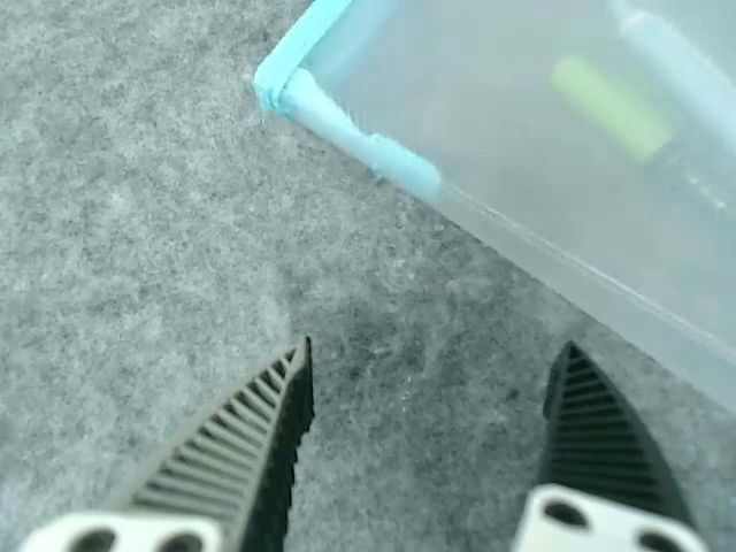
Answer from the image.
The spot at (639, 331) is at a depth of 14.6 centimeters.
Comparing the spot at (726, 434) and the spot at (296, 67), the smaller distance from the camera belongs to the spot at (726, 434).
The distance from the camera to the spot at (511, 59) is 17.3 centimeters.
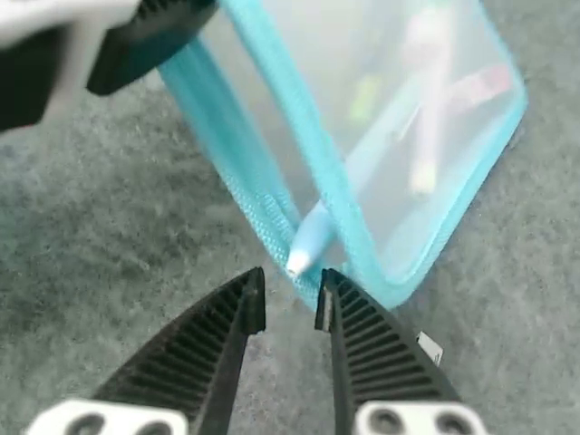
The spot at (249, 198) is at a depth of 15.8 centimeters.
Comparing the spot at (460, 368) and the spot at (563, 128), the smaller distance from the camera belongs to the spot at (460, 368).
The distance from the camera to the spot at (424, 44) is 24.8 centimeters.
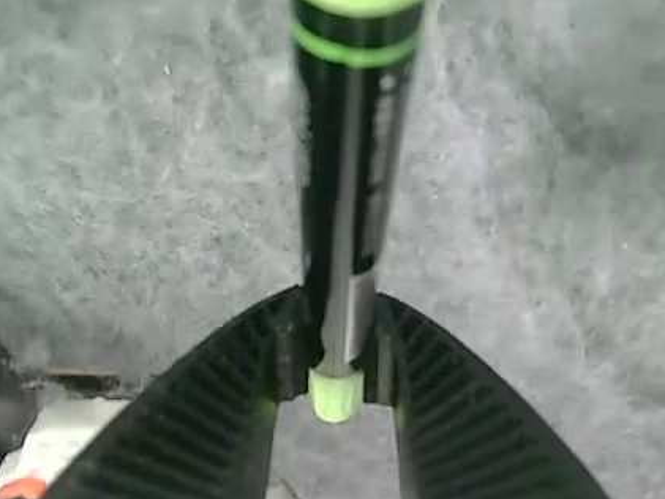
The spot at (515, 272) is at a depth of 20.5 centimeters.
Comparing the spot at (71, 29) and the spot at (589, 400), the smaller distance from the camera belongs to the spot at (71, 29).
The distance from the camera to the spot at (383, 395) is 12.3 centimeters.
